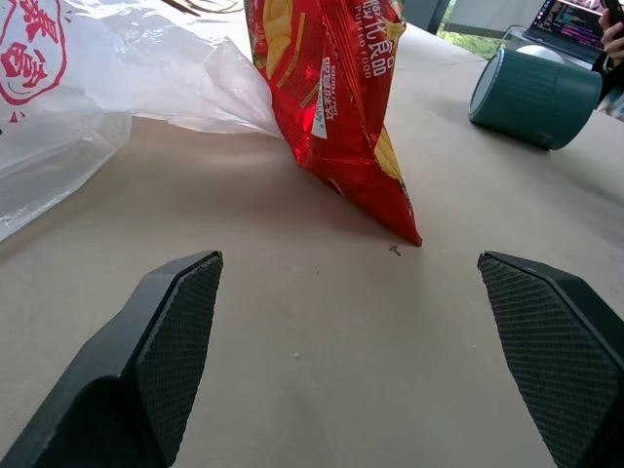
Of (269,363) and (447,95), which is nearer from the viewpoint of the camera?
(269,363)

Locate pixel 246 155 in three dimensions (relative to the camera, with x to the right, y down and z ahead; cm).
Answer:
(-3.8, -4.7, 22.5)

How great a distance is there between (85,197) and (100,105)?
0.179 feet

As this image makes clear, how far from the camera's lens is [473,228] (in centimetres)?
22.6

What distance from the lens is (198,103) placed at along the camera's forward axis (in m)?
0.21

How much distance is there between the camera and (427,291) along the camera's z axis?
0.18 meters

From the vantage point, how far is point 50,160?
17.8 centimetres

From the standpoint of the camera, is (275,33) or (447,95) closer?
(275,33)

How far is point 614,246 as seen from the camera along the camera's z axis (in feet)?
0.82

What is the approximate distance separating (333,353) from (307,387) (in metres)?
0.02

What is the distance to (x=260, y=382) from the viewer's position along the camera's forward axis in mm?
127

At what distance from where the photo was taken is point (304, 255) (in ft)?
0.58

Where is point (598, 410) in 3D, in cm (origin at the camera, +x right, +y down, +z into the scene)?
(4.7, 2.8, 6.2)

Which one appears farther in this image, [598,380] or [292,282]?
[292,282]

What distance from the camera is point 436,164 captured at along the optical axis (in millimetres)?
277

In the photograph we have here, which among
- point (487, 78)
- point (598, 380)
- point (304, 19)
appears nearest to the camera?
point (598, 380)

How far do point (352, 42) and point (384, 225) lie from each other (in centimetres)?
9.2

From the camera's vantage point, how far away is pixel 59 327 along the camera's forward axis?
12.6 centimetres

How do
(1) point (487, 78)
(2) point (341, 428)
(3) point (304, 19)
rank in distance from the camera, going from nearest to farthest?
(2) point (341, 428) → (3) point (304, 19) → (1) point (487, 78)

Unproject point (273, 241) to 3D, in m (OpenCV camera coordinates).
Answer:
(-0.017, 0.002, 0.179)

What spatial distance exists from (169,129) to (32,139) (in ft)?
0.23

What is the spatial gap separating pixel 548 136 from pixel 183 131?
31.0 centimetres

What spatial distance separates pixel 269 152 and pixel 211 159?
37 mm
